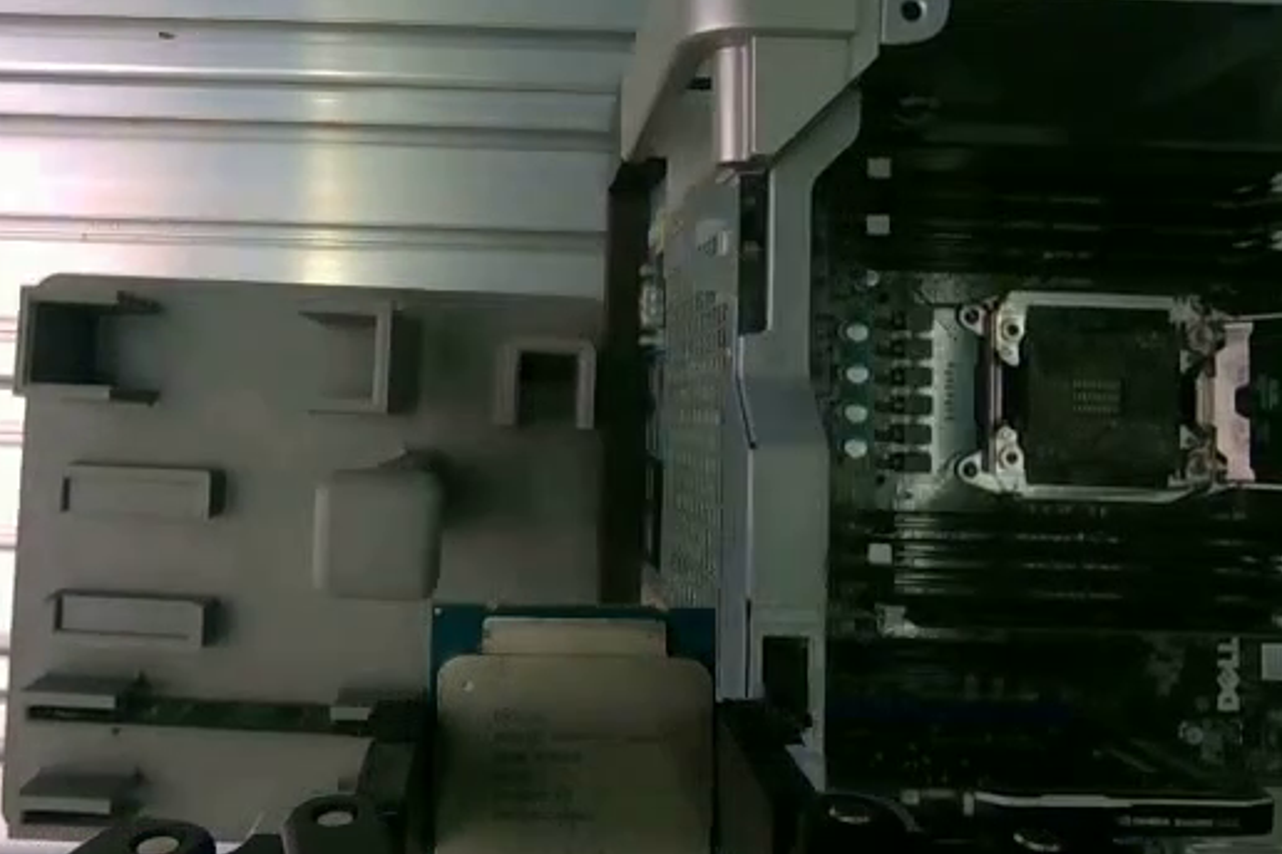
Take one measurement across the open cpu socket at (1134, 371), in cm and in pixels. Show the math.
True size ~ 7.5 cm
Endpoints: (1134, 296), (1134, 500)
Apparent size = 500 - 296 = 204 px
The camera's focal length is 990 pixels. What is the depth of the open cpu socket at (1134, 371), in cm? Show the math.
Depth = focal length * true size / apparent size = 990 * 7.5 / 204 = 36.4 cm
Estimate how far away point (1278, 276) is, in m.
0.355
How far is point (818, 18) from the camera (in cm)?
21.0
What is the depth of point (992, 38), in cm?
24.6
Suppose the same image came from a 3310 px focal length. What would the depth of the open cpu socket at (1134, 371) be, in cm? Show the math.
Depth = focal length * true size / apparent size = 3310 * 7.5 / 204 = 121.7 cm
